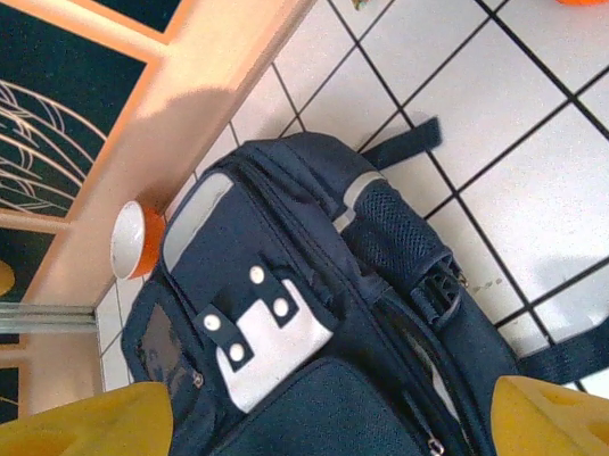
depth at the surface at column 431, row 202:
35.8cm
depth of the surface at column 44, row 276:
80.4cm
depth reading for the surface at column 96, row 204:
70.2cm
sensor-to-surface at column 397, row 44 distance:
41.0cm
